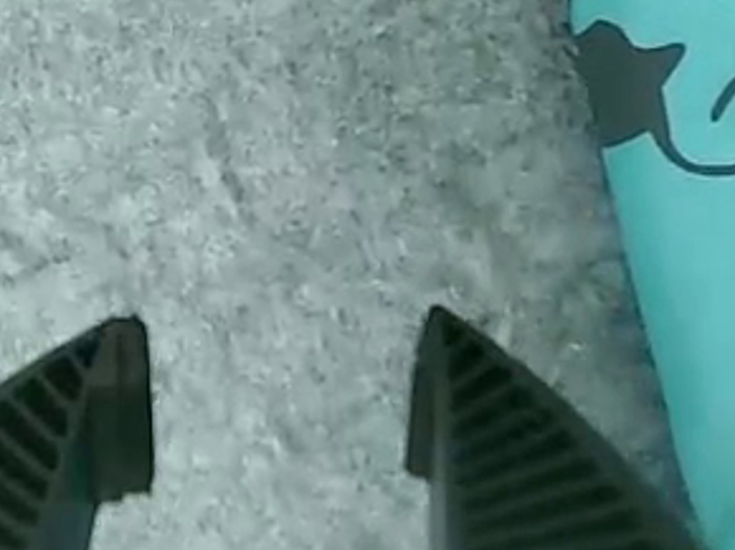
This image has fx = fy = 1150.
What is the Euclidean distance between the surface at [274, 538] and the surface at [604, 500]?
15.1 cm

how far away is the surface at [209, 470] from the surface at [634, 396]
8.6 cm

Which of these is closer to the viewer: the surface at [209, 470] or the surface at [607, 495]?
the surface at [607, 495]

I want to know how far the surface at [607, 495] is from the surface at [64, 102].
13.6 cm

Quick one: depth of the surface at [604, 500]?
10.5 cm

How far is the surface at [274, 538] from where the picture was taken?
24.7 cm

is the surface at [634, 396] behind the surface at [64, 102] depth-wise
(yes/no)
yes

